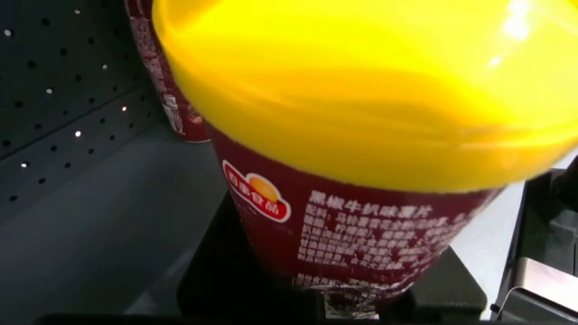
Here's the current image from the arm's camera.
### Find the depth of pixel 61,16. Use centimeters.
23.5 centimeters

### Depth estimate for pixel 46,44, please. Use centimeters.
23.5 centimeters

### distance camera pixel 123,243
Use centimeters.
26.5 centimeters

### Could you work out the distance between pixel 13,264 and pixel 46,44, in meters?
0.182 meters

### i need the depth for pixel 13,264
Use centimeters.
24.1 centimeters

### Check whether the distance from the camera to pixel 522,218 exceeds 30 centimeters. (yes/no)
yes

